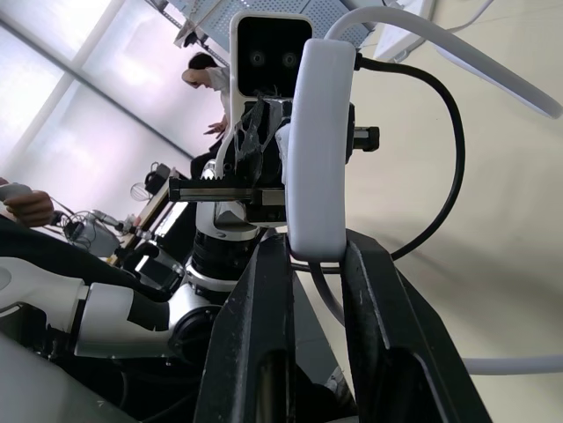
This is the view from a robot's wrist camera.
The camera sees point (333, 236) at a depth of 81 mm.
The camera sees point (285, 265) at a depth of 74 mm.
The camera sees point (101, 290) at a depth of 334 mm.
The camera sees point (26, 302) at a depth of 293 mm.
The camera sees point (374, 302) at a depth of 65 mm.
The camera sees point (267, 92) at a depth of 205 mm.
